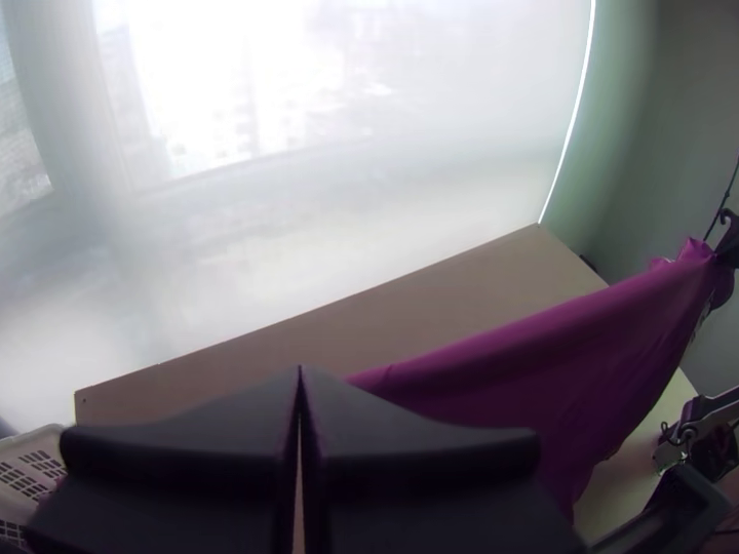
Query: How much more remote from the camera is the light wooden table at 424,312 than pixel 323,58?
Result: about 18.2 cm
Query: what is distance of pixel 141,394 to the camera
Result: about 48.0 cm
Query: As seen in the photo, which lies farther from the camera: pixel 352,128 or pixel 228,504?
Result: pixel 352,128
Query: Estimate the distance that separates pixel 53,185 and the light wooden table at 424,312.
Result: about 68.6 cm
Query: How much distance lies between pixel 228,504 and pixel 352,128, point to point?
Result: about 63.5 cm
